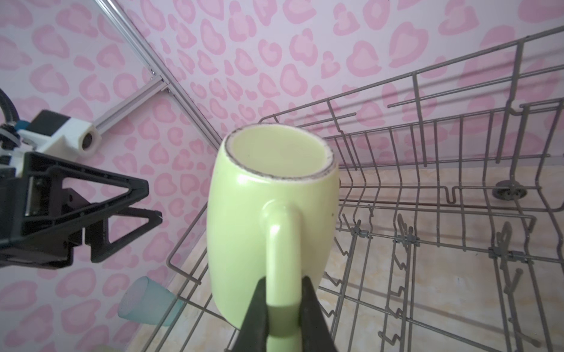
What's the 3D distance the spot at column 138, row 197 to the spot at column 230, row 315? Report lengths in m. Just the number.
0.134

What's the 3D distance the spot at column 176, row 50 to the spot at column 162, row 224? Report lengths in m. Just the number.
0.494

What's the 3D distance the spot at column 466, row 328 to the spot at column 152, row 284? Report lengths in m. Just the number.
0.570

